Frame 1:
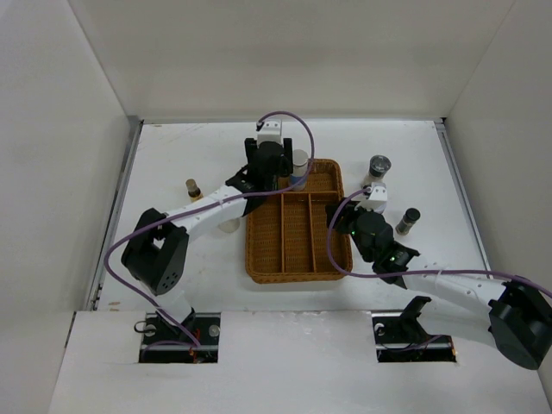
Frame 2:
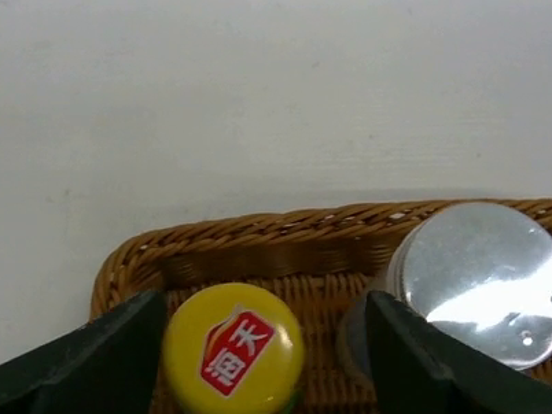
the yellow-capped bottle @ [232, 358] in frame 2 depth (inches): 5
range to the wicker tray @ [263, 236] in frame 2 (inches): 11
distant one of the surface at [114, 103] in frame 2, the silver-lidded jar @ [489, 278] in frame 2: surface at [114, 103] in frame 2
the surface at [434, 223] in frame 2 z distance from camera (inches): 7
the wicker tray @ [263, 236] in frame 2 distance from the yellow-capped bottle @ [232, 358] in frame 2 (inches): 6
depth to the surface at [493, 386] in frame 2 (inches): 3
